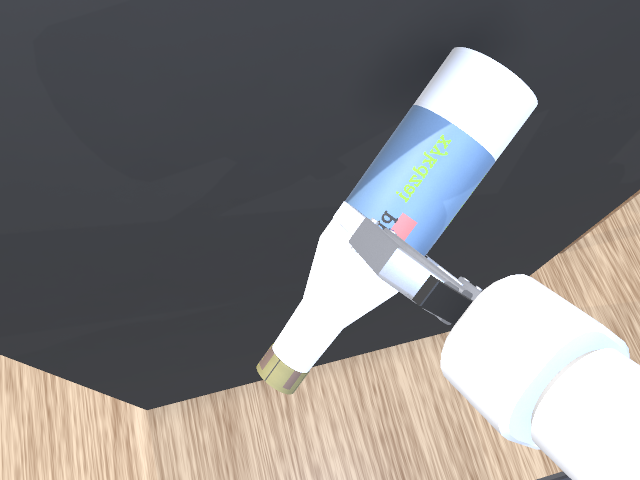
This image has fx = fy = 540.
[INFO] farther from viewpoint the point at (x=501, y=225) vs the point at (x=180, y=69): The point at (x=501, y=225).
[INFO] the point at (x=319, y=317) distance to camera: 13.1 in.
[INFO] the bottle seen at (x=404, y=200) depth (from camera): 12.1 in.
[INFO] greater camera distance (the point at (x=194, y=64), the point at (x=270, y=383)): The point at (x=270, y=383).
[INFO] nearer to lens (the point at (x=423, y=470) / the point at (x=431, y=99)): The point at (x=431, y=99).
